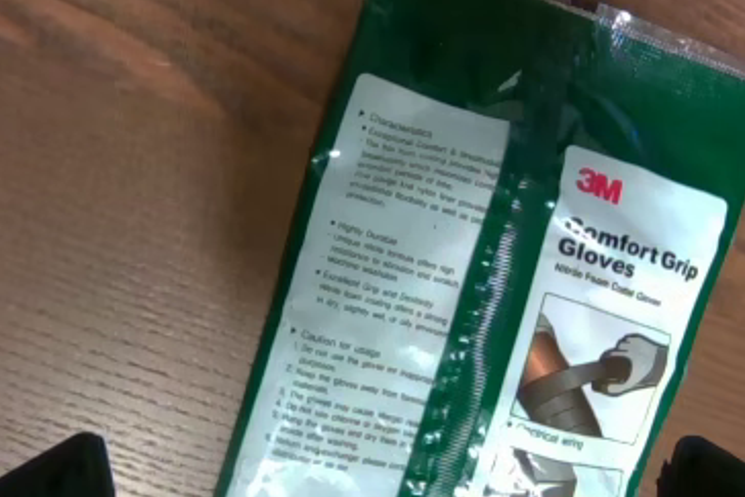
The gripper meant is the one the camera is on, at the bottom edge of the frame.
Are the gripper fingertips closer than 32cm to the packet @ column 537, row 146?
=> Yep.
